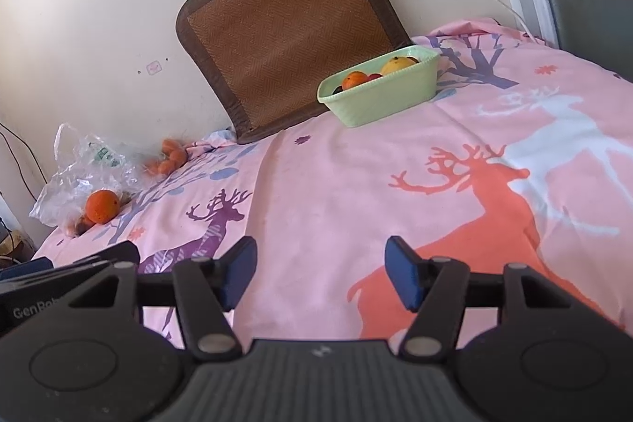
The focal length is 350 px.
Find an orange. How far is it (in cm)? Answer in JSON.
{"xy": [102, 206], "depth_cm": 55.8}
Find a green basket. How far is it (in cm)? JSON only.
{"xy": [401, 89], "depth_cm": 42.7}
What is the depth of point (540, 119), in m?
0.279
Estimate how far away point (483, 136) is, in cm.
30.2
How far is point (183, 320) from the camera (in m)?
0.063
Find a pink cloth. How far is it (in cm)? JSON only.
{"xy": [536, 157], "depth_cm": 24.2}
